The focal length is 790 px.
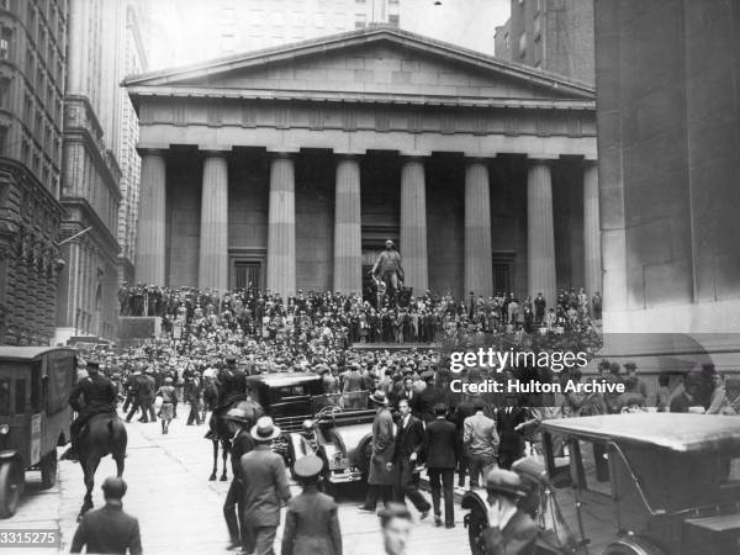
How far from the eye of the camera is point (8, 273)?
18.8 m

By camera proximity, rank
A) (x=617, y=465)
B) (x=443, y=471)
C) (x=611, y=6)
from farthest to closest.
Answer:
(x=611, y=6) → (x=443, y=471) → (x=617, y=465)

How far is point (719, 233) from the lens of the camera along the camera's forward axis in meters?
12.8

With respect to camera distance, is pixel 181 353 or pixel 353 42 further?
pixel 353 42

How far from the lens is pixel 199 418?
76.1ft

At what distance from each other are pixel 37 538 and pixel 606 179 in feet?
37.8

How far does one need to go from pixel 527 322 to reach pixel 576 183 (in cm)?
1601

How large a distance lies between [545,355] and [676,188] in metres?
4.17

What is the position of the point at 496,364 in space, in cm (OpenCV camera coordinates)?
(202, 139, 1267)

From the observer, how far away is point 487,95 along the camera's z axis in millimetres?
44927

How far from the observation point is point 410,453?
447 inches

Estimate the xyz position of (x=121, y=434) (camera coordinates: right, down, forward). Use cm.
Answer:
(-363, 229, 1157)

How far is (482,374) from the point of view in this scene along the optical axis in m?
12.8

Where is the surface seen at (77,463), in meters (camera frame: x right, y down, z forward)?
(-6.32, 4.01, 17.12)

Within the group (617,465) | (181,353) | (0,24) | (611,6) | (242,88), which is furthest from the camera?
(242,88)

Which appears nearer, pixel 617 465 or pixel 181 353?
pixel 617 465

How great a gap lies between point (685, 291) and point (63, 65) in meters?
25.9

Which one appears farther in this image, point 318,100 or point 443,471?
point 318,100

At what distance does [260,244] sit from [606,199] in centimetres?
3298

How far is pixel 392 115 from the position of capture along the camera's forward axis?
4429cm

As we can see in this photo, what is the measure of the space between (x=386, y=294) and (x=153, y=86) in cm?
1863

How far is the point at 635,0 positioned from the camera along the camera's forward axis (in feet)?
48.8

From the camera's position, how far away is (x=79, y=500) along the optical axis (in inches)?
501
